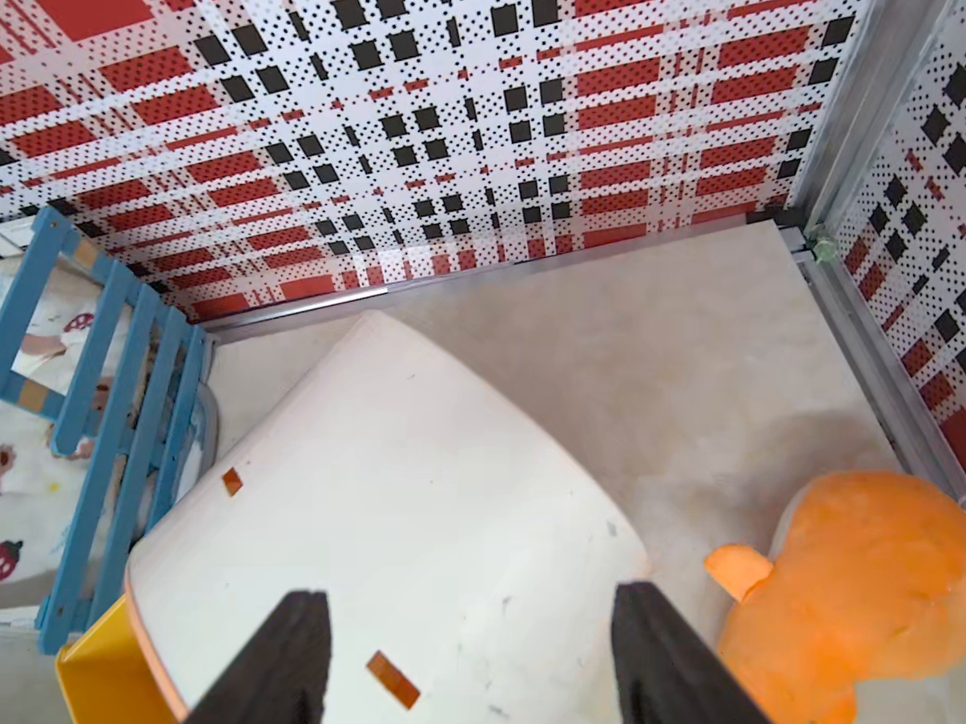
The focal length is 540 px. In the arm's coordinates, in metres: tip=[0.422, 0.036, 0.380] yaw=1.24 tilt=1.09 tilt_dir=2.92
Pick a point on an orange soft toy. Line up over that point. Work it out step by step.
Orange soft toy: at (871, 598)
Spot straight below the gripper: (545, 688)
Gap right in the image ≈ 0.181 m
Gap up in the image ≈ 0.045 m
Image right, in the arm's axes = (cos(yaw), sin(yaw)) = (cos(1.24), sin(1.24)) = (0.325, 0.946)
Image up, in the arm's axes = (-sin(yaw), cos(yaw)) = (-0.946, 0.325)
Move = gap right × image right + gap up × image up = 0.181 × (0.325, 0.946) + 0.045 × (-0.946, 0.325) = (0.016, 0.186) m
New position = tip + move = (0.422, 0.036) + (0.016, 0.186) = (0.438, 0.222) m
Length of the move = √(0.016² + 0.186²) = 0.187 m
Lined up before the move (within 0.02 m)? 0.187 ≥ 0.02, so no
